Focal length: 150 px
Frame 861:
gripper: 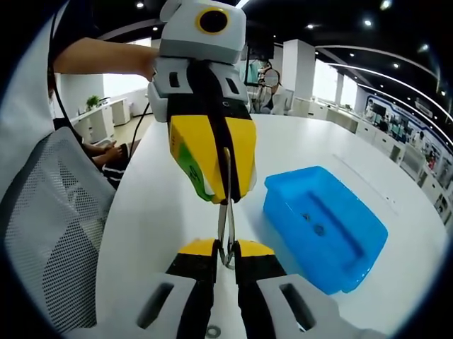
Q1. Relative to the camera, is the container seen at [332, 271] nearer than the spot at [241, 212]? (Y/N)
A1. Y

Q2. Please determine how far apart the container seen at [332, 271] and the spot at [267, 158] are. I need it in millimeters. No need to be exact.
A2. 276 millimeters

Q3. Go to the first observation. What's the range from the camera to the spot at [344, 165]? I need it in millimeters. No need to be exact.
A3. 333 millimeters

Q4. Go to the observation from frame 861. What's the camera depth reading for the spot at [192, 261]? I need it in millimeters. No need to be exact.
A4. 72 millimeters

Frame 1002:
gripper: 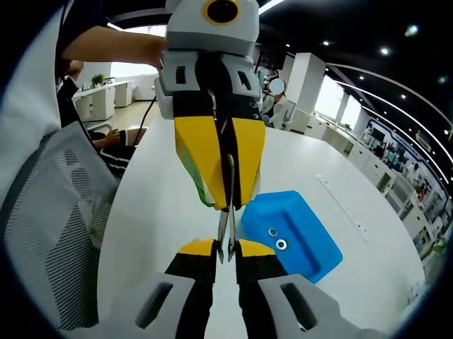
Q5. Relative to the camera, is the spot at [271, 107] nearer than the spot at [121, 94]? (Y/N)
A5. Y

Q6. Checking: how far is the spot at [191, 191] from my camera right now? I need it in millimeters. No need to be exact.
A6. 288 millimeters

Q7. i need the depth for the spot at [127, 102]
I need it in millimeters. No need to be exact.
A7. 3070 millimeters

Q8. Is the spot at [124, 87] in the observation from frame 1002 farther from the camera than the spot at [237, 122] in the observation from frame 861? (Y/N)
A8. Y

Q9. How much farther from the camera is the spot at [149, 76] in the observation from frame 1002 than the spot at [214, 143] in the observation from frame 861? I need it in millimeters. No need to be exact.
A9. 3116 millimeters

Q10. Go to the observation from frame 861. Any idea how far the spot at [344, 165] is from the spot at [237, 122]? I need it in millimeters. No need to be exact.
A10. 410 millimeters

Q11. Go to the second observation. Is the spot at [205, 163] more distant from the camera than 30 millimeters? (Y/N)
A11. Y

